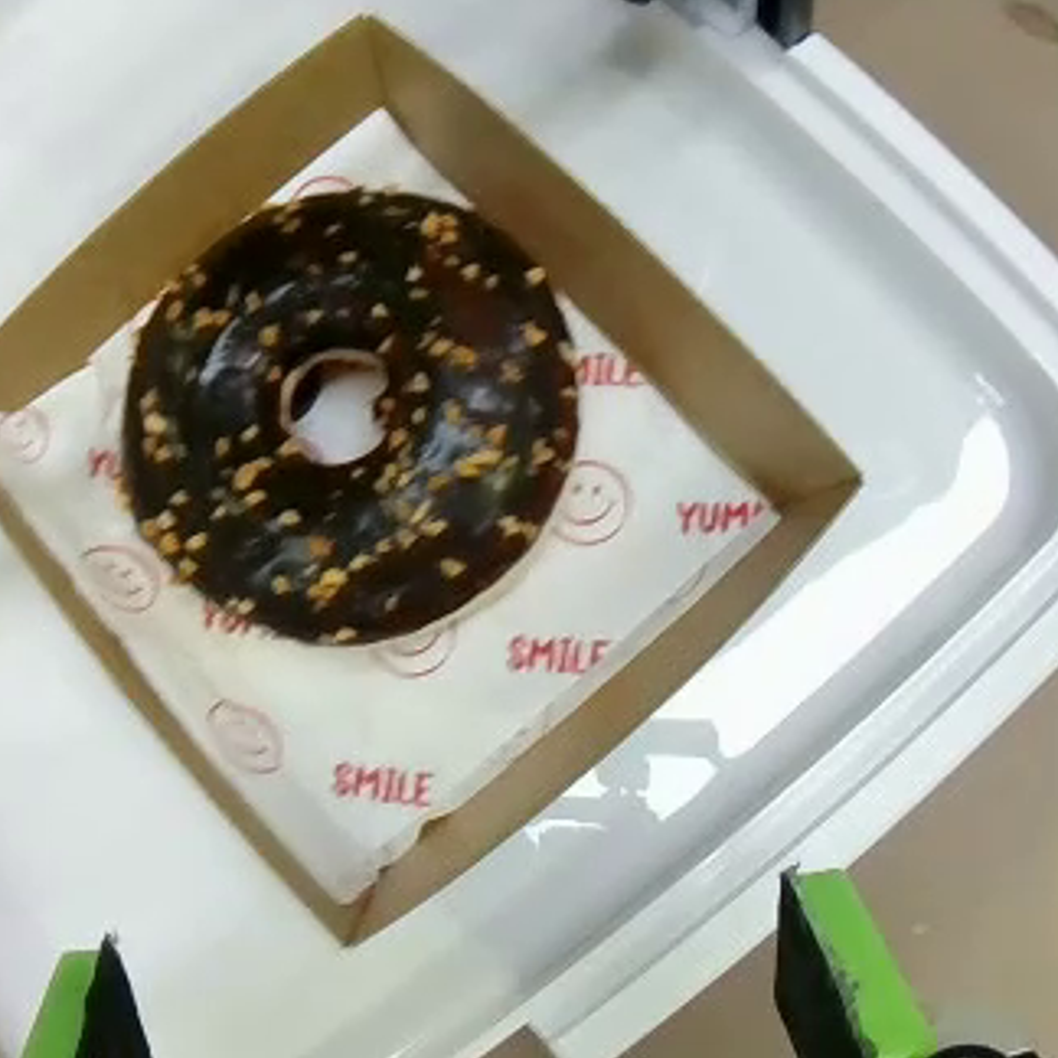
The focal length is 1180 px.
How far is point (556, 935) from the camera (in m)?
0.219
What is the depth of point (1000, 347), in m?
0.216
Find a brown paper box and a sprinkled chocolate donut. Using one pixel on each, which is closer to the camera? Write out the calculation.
Brown paper box: pixel (360, 70), depth ≈ 24.0 cm
Sprinkled chocolate donut: pixel (360, 550), depth ≈ 21.1 cm
Compare the depths: 21.1 < 24.0
Answer: sprinkled chocolate donut
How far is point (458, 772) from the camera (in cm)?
22.5
